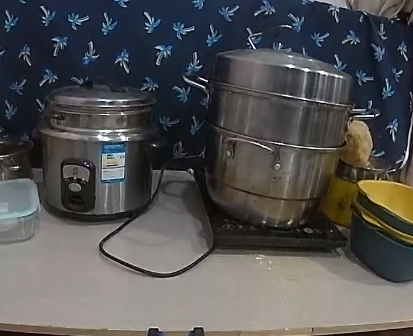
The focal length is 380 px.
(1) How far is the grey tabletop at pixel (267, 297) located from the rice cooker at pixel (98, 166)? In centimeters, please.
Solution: about 39.1cm
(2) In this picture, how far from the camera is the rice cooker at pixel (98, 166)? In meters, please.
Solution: about 0.705m
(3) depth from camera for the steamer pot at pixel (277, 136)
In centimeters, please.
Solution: about 65.6cm
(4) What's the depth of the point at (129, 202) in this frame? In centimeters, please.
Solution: about 78.0cm
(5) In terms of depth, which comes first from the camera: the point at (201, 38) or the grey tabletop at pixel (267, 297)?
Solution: the grey tabletop at pixel (267, 297)
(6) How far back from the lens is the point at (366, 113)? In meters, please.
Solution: about 0.929m
